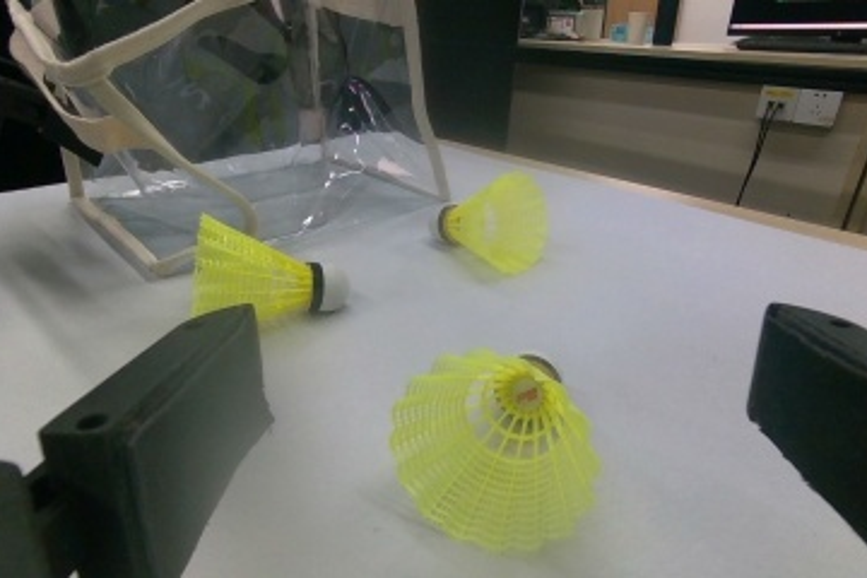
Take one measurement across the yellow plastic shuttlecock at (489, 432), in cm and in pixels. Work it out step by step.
Actual size ≈ 6.1 cm
Edge pixels: (469, 353), (518, 547)
Size in the image = √((518 − 469)² + (547 − 353)²) = 200 px
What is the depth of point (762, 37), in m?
1.482
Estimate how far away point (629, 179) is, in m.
1.783
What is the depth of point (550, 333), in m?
0.275
